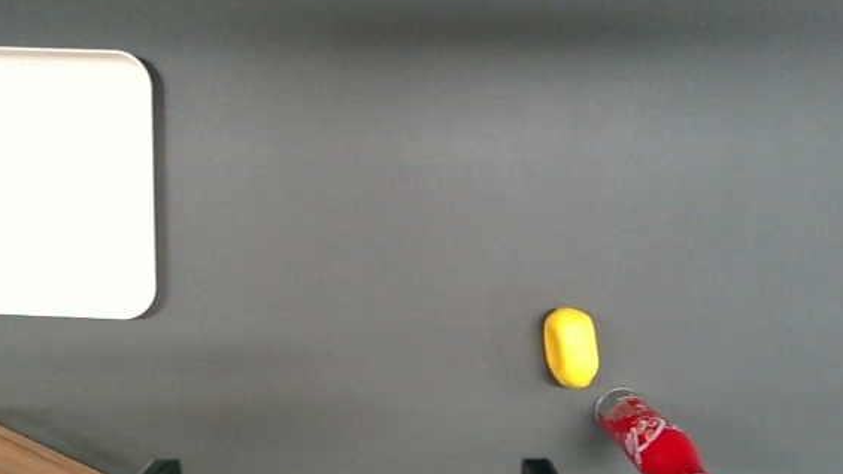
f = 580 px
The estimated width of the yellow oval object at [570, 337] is 5 centimeters.
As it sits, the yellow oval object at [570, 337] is 4 centimeters tall.
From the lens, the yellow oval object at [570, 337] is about 55 centimeters away.
